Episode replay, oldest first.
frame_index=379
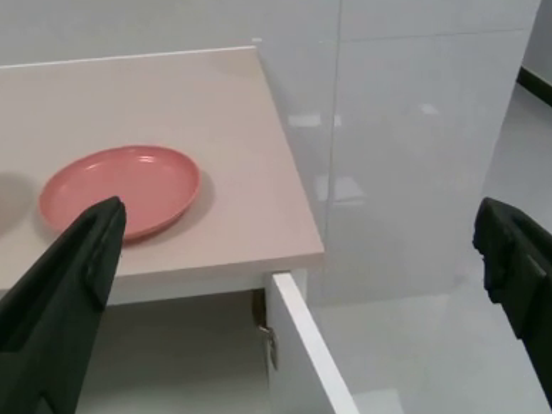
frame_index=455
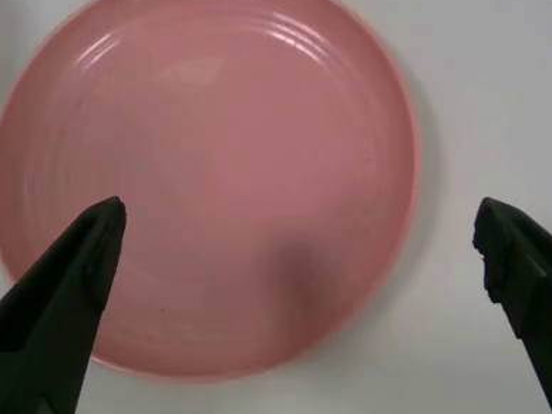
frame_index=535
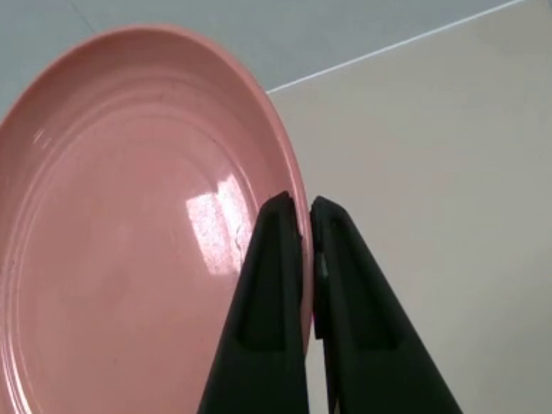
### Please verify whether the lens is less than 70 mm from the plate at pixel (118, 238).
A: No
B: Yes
A

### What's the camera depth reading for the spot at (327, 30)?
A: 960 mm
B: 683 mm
B

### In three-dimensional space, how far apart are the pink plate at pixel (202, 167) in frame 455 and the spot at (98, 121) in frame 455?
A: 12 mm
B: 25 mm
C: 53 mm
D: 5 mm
C

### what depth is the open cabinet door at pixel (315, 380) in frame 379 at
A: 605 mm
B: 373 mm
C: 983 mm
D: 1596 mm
B

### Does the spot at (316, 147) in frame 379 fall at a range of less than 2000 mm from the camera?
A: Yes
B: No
A

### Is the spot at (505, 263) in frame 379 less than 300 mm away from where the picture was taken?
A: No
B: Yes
B

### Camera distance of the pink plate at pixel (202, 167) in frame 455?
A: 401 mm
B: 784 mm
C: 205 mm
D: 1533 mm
C

